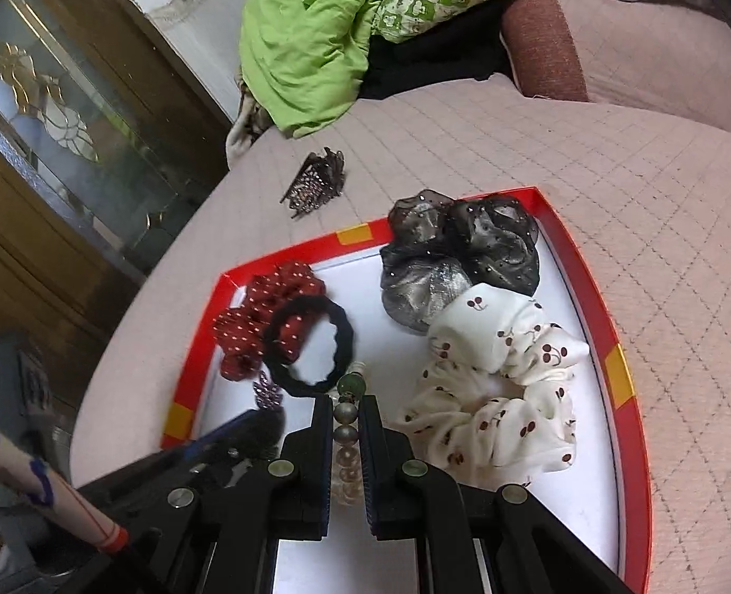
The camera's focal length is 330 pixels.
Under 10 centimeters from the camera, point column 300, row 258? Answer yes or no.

No

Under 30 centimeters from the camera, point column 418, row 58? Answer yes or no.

No

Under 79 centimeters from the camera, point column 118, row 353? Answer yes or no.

Yes

